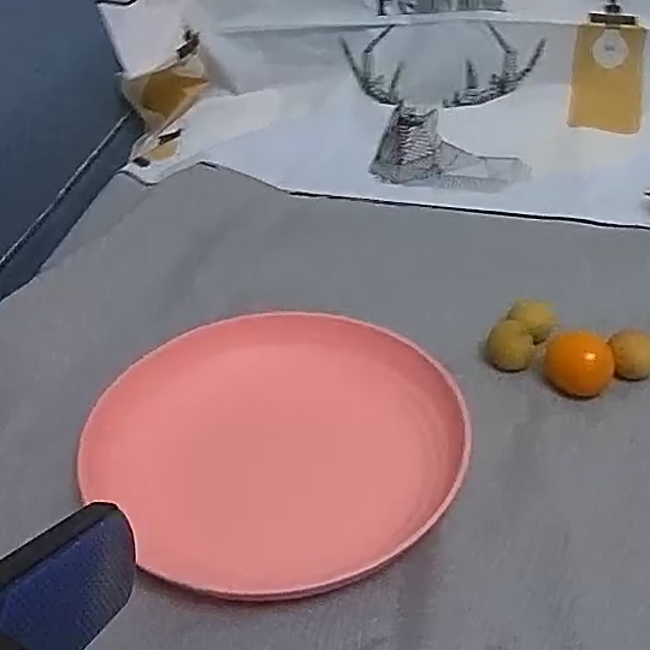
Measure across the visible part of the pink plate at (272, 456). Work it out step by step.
Actual span ≈ 20.0 cm
Edge pixels: (78, 456), (468, 456)
Apparent span = 468 − 78 = 390 px
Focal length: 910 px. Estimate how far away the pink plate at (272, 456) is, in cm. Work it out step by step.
Depth = focal length × actual span ÷ apparent span = 910 × 20.0 ÷ 390 = 46.7 cm
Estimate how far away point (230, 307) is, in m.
0.572
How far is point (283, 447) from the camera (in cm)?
46.5
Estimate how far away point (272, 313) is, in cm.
52.1
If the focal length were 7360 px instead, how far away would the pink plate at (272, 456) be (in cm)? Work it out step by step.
Depth = focal length × actual span ÷ apparent span = 7360 × 20.0 ÷ 390 = 377.4 cm
